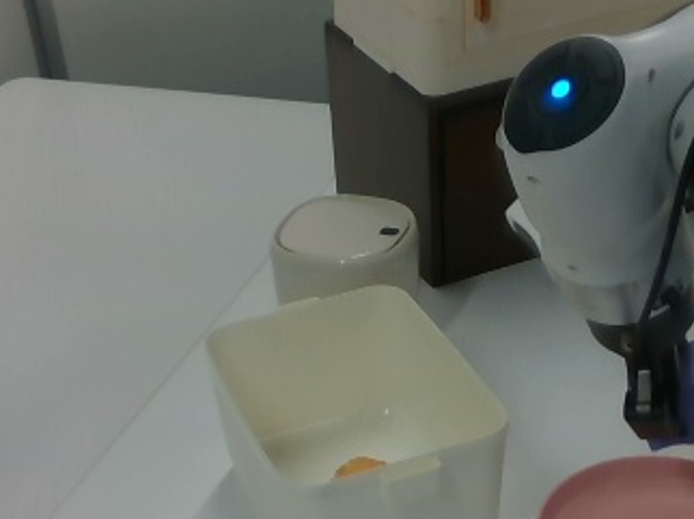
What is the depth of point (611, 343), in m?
0.859
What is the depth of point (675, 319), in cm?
83.8
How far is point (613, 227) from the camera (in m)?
0.729
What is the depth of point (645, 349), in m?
0.854
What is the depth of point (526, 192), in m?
0.725
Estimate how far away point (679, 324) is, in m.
0.843
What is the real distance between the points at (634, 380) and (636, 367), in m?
0.012
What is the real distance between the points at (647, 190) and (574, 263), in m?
0.071
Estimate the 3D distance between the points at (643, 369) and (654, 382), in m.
0.012
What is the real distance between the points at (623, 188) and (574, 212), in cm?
2.9
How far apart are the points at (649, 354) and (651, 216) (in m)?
0.143
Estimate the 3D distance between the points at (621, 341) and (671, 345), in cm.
3.4
